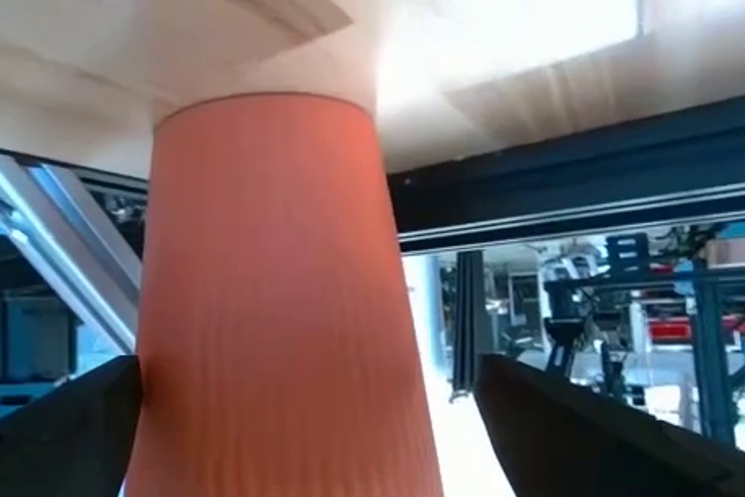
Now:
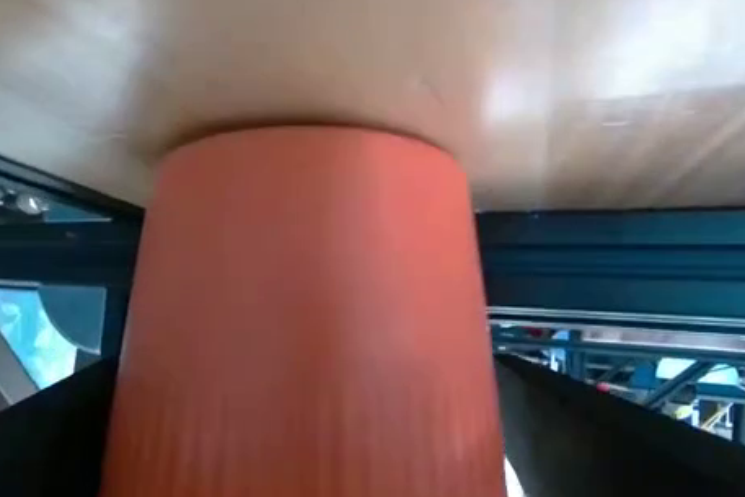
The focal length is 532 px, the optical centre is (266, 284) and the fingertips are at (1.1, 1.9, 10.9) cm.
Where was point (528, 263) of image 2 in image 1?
[504, 189]
